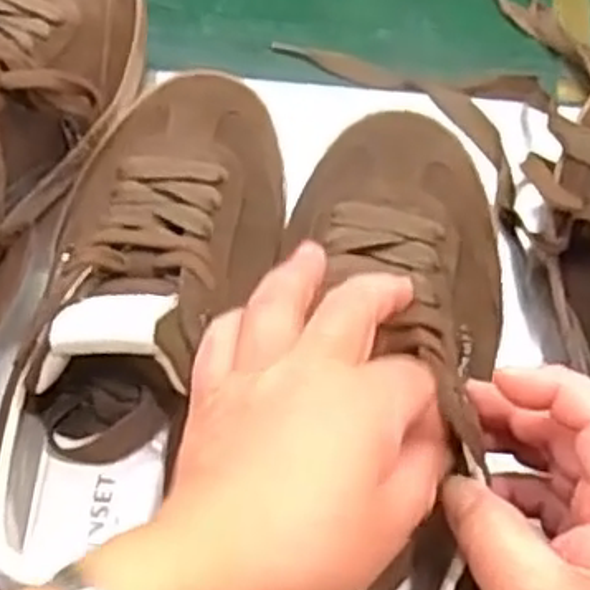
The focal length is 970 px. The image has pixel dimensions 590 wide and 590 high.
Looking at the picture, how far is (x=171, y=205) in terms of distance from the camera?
1.319 feet

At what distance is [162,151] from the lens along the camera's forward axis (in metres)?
0.424

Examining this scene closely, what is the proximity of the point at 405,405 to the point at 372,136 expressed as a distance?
16.4cm

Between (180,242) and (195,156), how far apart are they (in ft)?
0.177

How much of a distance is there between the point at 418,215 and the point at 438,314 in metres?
0.052

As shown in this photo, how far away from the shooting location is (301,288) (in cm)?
34.3

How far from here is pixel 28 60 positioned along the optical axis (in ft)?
1.419

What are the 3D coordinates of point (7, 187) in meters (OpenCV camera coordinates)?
(-0.127, -0.048, 0.430)

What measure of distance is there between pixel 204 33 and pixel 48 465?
0.930ft

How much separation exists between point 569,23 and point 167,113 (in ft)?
0.877

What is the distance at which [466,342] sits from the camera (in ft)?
1.266

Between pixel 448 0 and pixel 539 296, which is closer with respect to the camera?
pixel 539 296

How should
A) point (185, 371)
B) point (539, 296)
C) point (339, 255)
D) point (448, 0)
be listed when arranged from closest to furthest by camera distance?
point (185, 371) < point (339, 255) < point (539, 296) < point (448, 0)

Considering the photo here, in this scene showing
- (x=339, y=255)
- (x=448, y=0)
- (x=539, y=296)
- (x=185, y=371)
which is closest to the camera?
(x=185, y=371)

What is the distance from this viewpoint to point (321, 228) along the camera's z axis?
1.322 feet

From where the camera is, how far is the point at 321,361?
0.312 metres

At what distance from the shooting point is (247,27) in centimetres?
57.2

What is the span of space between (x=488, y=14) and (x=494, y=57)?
1.43 inches

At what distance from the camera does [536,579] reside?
0.300m

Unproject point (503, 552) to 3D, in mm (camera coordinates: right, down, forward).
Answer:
(65, 80, 308)

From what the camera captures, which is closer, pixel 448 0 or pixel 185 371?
pixel 185 371

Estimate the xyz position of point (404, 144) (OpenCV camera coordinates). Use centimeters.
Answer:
(4.9, -6.7, 43.0)

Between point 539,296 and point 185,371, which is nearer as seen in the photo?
point 185,371
